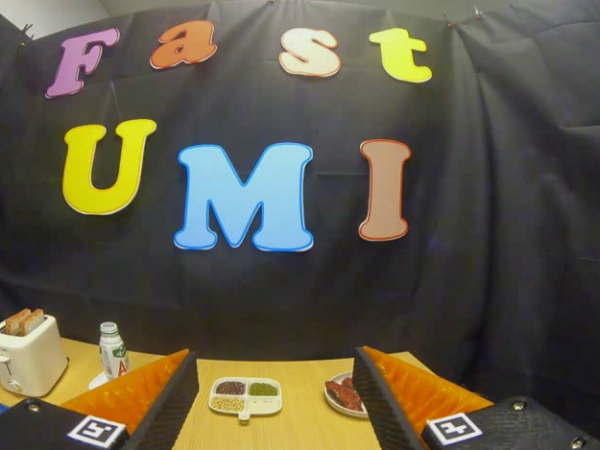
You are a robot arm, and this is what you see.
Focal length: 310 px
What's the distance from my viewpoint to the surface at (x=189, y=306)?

0.714 m.

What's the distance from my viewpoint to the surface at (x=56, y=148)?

0.650 m.

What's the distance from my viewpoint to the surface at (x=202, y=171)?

0.705 m.

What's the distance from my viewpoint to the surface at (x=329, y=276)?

0.757 m.

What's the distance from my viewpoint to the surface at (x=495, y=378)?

0.739 m.

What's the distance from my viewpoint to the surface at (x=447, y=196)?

0.793 m.

